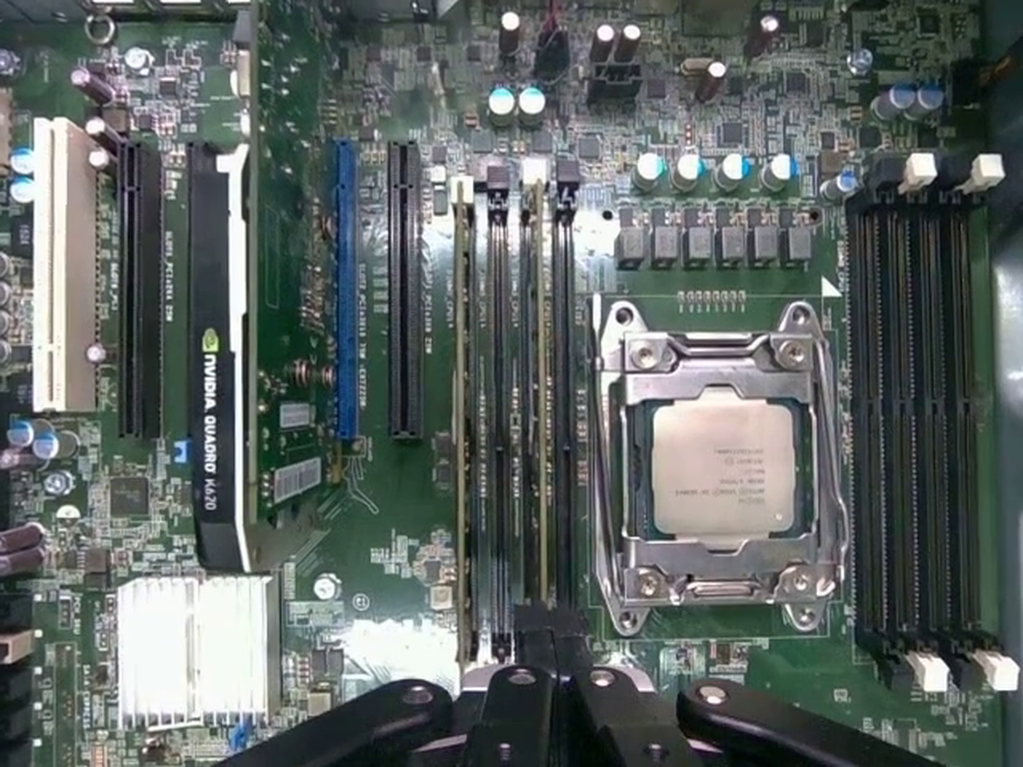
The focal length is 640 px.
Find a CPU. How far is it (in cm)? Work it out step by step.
Position in the image: (724, 468)
Edge pixels: (723, 390), (723, 544)
Size in pixels = 544 - 390 = 154 px
Real size ≈ 4.6 cm
Depth = focal length × real size / size in pixels = 640 × 4.6 / 154 = 19.1 cm
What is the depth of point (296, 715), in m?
0.194
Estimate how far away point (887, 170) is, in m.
0.182
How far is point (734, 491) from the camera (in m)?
0.191
